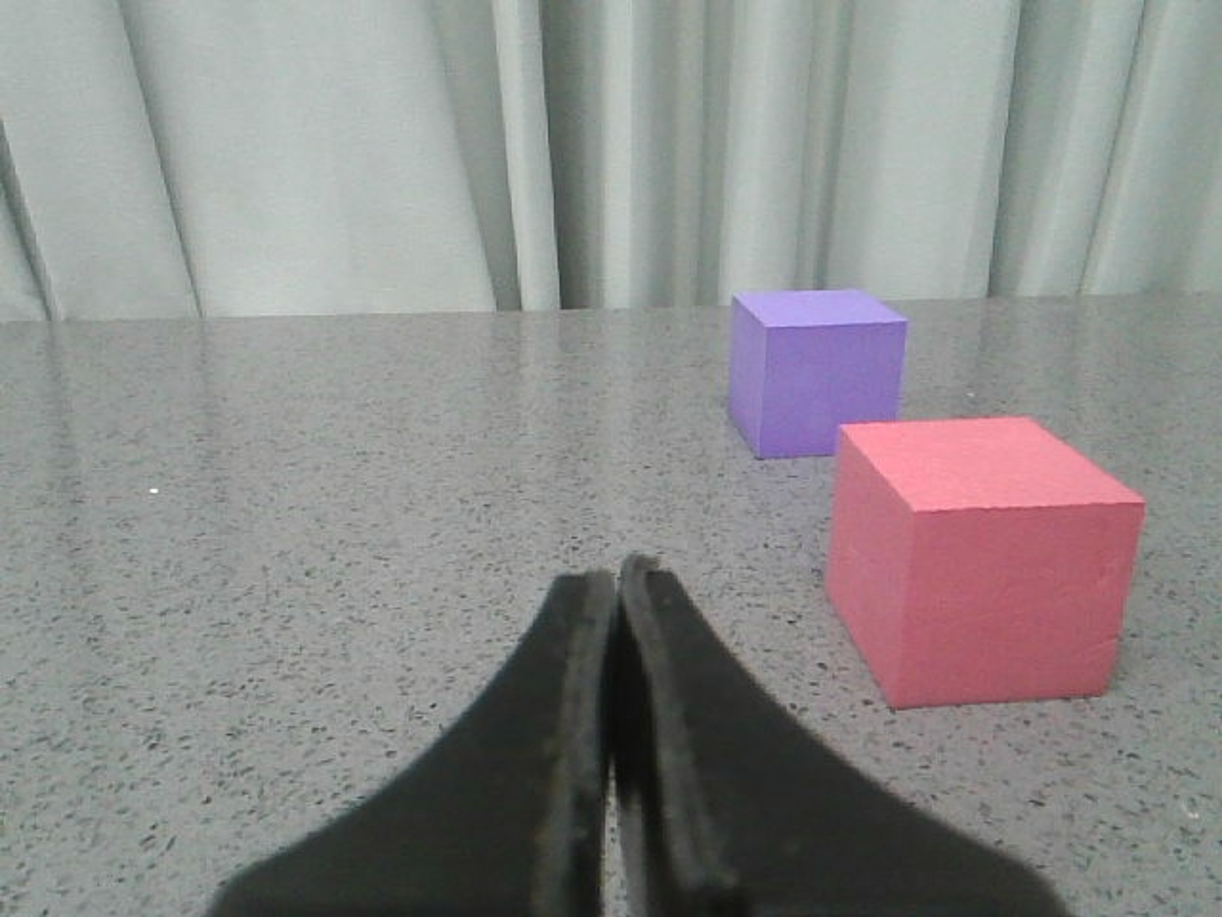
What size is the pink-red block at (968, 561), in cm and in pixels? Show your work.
Physical size ≈ 8.5 cm
Edges: (828, 567), (1135, 555)
Size in pixels = sqrt((1135 - 828)^2 + (567 - 555)^2) = 307 px
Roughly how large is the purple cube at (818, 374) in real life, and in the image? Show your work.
Physical size ≈ 8.0 cm
Edges: (730, 374), (900, 374)
Size in pixels = 900 - 730 = 170 px
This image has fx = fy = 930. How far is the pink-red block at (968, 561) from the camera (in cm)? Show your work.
Distance = focal length * physical size / size in pixels = 930 * 8.5 / 307 = 25.7 cm
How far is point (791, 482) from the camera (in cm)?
38.4
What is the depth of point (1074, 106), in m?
0.637
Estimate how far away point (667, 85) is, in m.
0.642
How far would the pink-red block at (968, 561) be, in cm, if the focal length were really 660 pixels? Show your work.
Distance = focal length * physical size / size in pixels = 660 * 8.5 / 307 = 18.3 cm
